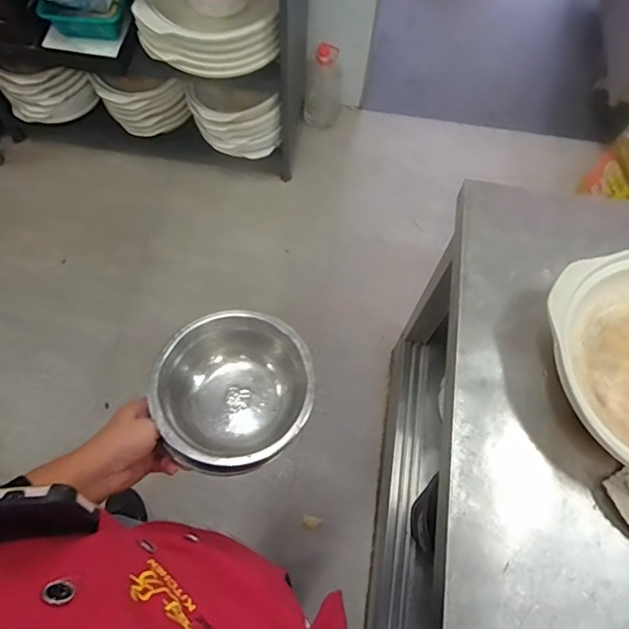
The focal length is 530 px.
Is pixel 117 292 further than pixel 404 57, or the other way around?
pixel 404 57

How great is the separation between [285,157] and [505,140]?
2.766 ft

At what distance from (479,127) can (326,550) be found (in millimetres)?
1605

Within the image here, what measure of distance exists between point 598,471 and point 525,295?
266mm

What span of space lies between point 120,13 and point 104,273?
795mm

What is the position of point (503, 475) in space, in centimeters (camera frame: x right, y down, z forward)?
(25.5, 21.8, 71.0)

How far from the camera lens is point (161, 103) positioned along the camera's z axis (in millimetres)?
1686

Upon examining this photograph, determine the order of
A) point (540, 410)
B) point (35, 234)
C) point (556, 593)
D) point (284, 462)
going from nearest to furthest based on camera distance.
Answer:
point (556, 593) < point (540, 410) < point (284, 462) < point (35, 234)

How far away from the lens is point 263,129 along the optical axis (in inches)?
64.98

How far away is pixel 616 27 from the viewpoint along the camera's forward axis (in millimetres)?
1938

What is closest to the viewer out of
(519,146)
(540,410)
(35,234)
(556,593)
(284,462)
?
(556,593)

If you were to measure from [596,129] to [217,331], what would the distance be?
211.9cm

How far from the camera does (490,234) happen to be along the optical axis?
85.2cm

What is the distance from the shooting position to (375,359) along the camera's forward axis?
64.37 inches

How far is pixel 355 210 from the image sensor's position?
1.844m

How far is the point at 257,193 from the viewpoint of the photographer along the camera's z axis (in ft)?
6.169

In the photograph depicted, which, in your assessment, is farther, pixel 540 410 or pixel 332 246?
pixel 332 246

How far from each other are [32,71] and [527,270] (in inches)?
62.15

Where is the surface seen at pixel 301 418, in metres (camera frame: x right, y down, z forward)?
(-0.014, 0.110, 0.557)

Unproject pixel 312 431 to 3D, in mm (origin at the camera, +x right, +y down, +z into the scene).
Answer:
(-5, 349, 1564)

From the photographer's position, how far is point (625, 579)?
2.173ft

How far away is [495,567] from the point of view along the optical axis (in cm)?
66.2

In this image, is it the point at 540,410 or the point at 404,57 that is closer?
the point at 540,410
